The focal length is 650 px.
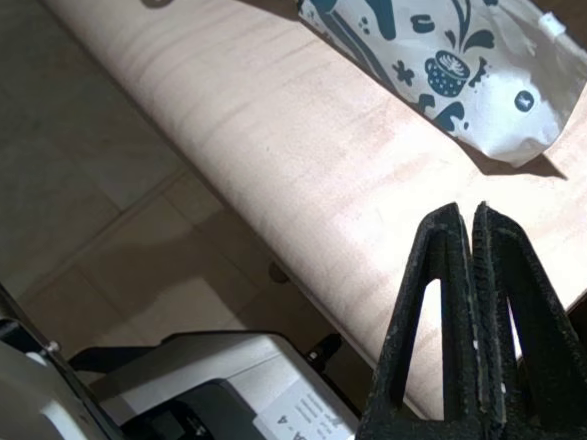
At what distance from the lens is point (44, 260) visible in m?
1.339

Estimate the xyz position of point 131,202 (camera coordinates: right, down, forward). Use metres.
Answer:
(-0.313, -0.034, 1.357)

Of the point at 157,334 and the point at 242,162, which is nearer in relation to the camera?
the point at 242,162

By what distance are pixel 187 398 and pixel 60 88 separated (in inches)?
36.52

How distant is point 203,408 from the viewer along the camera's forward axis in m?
0.872

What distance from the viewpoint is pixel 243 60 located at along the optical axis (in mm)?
418

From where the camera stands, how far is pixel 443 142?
1.186 ft

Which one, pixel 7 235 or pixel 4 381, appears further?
pixel 7 235

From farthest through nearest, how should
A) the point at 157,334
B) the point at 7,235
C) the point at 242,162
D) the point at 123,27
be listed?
the point at 7,235
the point at 157,334
the point at 123,27
the point at 242,162

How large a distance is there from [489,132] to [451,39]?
0.051 meters

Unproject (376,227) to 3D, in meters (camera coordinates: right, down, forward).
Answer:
(0.045, 0.004, 0.347)

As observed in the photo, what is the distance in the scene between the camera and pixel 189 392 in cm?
88.5

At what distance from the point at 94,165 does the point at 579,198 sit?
1.233 meters

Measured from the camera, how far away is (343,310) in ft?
1.136

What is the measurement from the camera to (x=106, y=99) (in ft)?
4.959

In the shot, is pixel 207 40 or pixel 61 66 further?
pixel 61 66

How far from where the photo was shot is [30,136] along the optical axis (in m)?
1.506

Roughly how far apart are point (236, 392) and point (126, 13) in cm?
54.8

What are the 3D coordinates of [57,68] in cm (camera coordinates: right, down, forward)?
(-52.1, -34.1, 158.8)

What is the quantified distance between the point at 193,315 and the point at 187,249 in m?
0.137

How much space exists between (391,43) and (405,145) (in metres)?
0.056

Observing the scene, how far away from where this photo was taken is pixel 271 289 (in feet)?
3.891

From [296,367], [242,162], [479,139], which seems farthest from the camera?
[296,367]
